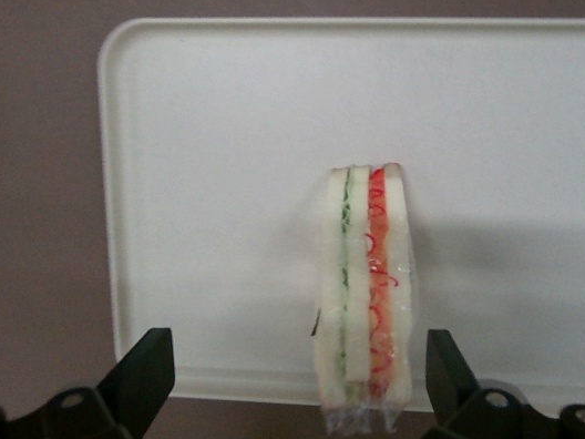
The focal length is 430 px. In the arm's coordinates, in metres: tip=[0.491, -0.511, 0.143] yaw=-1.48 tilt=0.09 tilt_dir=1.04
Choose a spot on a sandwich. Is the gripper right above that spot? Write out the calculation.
Sandwich: at (366, 297)
Going straight down, the gripper lands at: (320, 282)
Offset right in the image ≈ 0.025 m
Offset up in the image ≈ -0.005 m
Image right, in the arm's axes = (cos(yaw), sin(yaw)) = (cos(-1.48), sin(-1.48)) = (0.091, -0.996)
Image up, in the arm's axes = (-sin(yaw), cos(yaw)) = (0.996, 0.091)
Move = offset right × image right + offset up × image up = 0.025 × (0.091, -0.996) + (-0.005) × (0.996, 0.091) = (-0.003, -0.025) m
Goal = tip + move = (0.491, -0.511) + (-0.003, -0.025) = (0.488, -0.536) m
Distance to move = √((-0.003)² + (-0.025)²) = 0.025 m
Lined up (within 0.02 m)? 0.025 ≥ 0.02, so no
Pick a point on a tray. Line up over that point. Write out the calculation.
Tray: at (201, 149)
Going straight down, the gripper lands at: (320, 282)
Offset right in the image ≈ -0.088 m
Offset up in the image ≈ 0.071 m
Image right, in the arm's axes = (cos(yaw), sin(yaw)) = (cos(-1.48), sin(-1.48)) = (0.091, -0.996)
Image up, in the arm's axes = (-sin(yaw), cos(yaw)) = (0.996, 0.091)
Move = offset right × image right + offset up × image up = -0.088 × (0.091, -0.996) + 0.071 × (0.996, 0.091) = (0.063, 0.094) m
Goal = tip + move = (0.491, -0.511) + (0.063, 0.094) = (0.554, -0.417) m
Distance to move = √(0.063² + 0.094²) = 0.113 m
Lined up before the move (within 0.02 m)? 0.113 ≥ 0.02, so no
